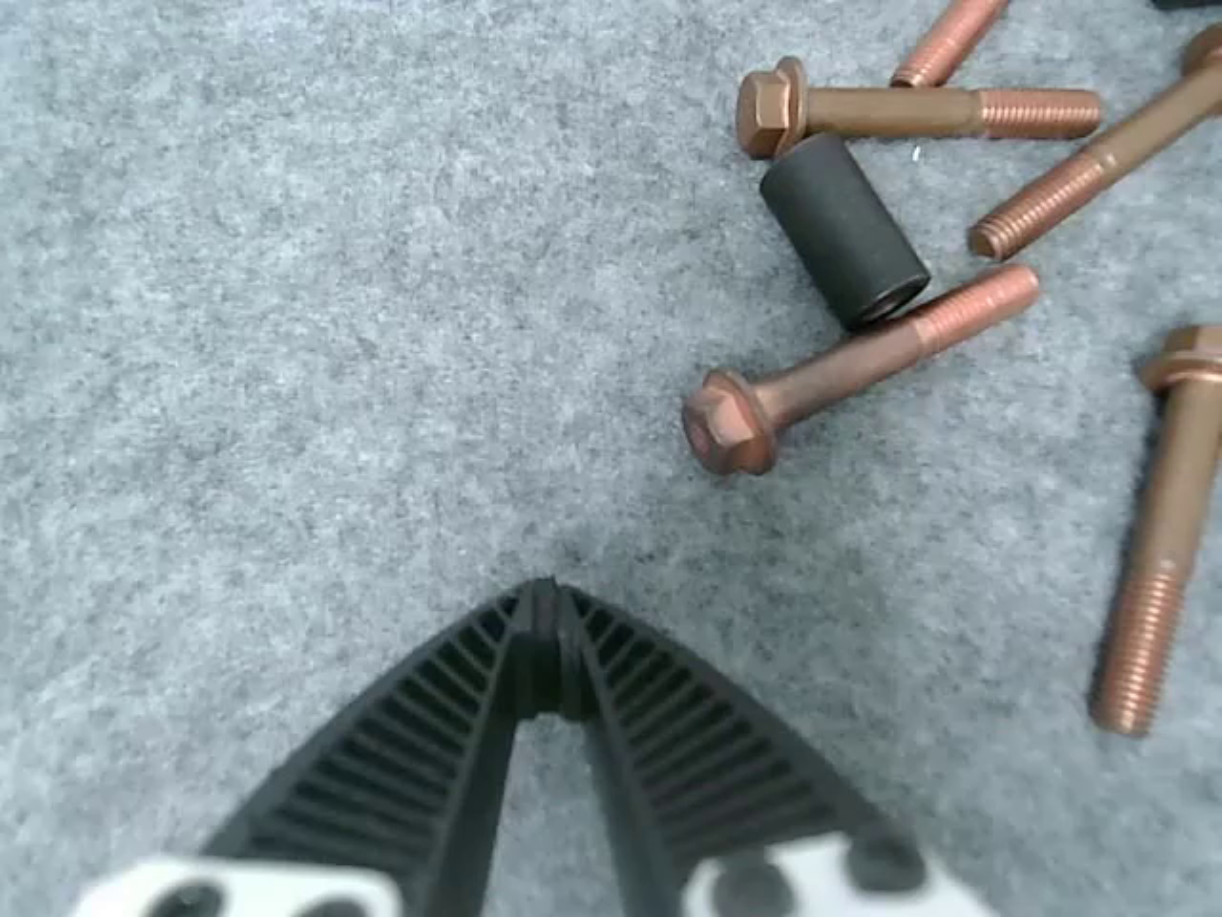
<question>Estimate the distance that separates the bolt at (860, 352) and the sleeve at (844, 230). I need it in inches. Return JSON.</question>
<answer>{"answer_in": 0.9}</answer>
<question>Need to know how long the sleeve is before moving on. I need it in inches. Return JSON.</question>
<answer>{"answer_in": 1.4}</answer>
<question>Along the viewing direction, how far away is the bolt in inches? Return JSON.</question>
<answer>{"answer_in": 6.2}</answer>
